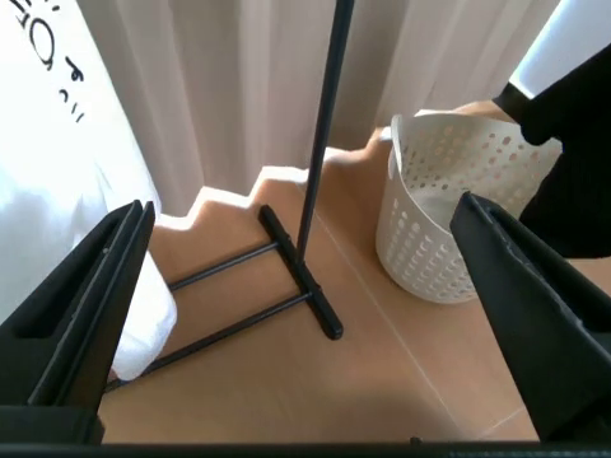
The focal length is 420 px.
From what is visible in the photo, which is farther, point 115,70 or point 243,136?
point 243,136

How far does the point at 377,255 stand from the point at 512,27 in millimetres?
752

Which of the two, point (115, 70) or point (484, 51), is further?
point (484, 51)

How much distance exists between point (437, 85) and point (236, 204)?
27.65 inches

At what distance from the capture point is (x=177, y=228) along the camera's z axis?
1.11m

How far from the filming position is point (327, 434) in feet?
2.87

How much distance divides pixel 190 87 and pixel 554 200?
691 millimetres

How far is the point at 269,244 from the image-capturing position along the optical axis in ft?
3.58

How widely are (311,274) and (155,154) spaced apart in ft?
1.52

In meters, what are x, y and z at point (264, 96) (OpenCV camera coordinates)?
(-0.098, -0.310, 0.967)

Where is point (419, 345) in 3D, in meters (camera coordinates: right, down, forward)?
(0.266, 0.275, 1.007)

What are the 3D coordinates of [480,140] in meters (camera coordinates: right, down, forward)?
(0.416, -0.212, 1.033)

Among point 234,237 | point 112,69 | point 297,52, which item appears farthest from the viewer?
point 234,237

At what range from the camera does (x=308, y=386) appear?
928 millimetres

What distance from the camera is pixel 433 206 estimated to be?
3.939ft

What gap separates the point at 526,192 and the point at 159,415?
3.241 feet

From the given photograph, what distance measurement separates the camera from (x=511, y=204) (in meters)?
1.09

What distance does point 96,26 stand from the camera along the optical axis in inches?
23.06

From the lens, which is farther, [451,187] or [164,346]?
[451,187]

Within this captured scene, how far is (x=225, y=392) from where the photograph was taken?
0.90m

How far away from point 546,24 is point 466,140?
581 mm

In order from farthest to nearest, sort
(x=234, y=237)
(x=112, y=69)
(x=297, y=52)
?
(x=234, y=237) > (x=297, y=52) > (x=112, y=69)

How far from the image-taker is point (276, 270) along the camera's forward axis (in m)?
1.07
